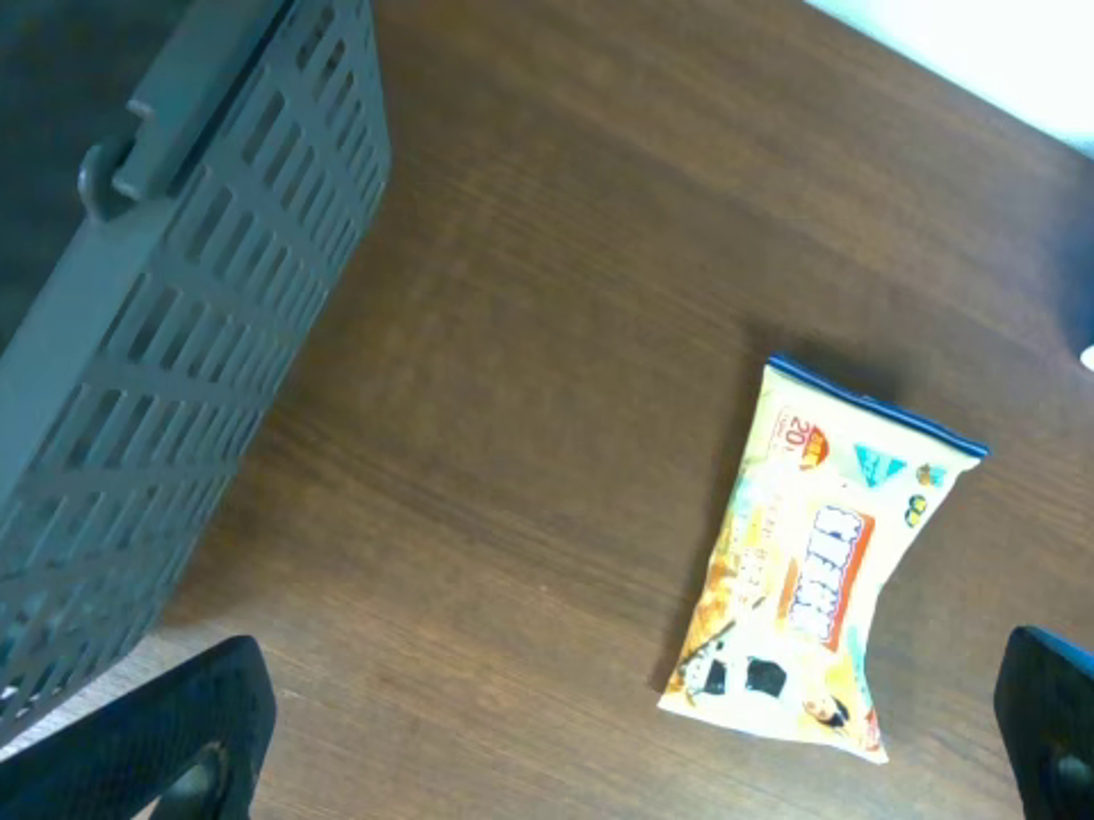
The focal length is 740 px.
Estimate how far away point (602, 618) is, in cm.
45.1
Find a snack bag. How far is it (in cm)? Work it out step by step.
Location: (853, 465)
Endpoints: (772, 736), (878, 401)
Apparent span = √((878 - 772)² + (736 - 401)²) = 351 px
Actual span ≈ 20.5 cm
Distance from the camera = focal length · actual span / apparent span = 740 · 20.5 / 351 = 43.2 cm
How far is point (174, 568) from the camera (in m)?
0.40
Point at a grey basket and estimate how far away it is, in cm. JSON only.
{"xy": [103, 356], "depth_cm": 21.6}
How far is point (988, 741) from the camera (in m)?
0.48
